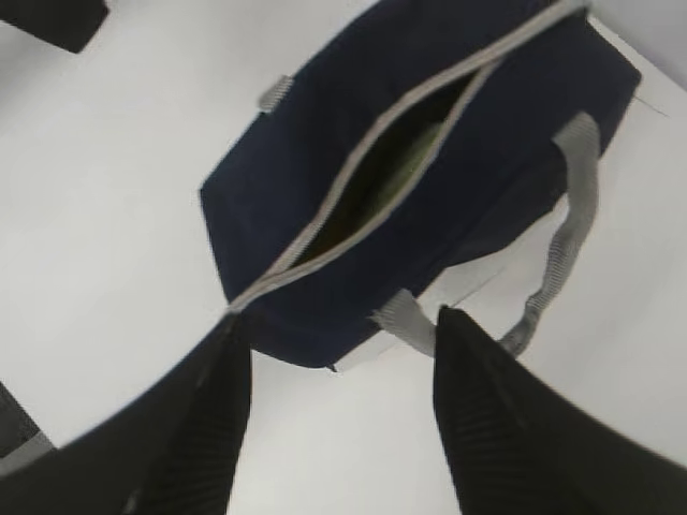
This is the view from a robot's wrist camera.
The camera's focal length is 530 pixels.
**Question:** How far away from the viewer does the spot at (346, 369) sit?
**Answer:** 16.5 inches

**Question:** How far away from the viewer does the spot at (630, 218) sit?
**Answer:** 17.0 inches

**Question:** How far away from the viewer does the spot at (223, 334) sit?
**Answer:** 4.1 inches

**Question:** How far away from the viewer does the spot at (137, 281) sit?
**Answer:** 17.3 inches

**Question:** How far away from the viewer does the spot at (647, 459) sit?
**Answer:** 2.6 inches

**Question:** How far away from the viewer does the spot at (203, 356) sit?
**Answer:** 3.8 inches

